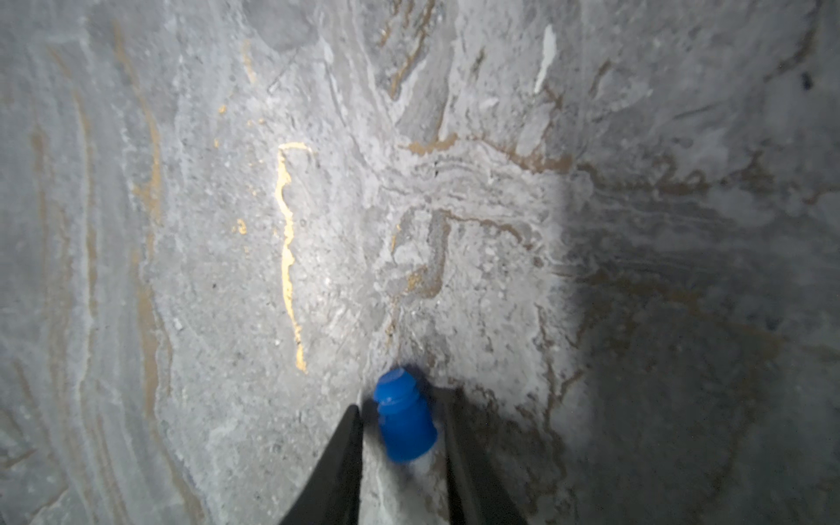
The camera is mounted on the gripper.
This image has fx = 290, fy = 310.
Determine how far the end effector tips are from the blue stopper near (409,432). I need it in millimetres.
about 10 millimetres
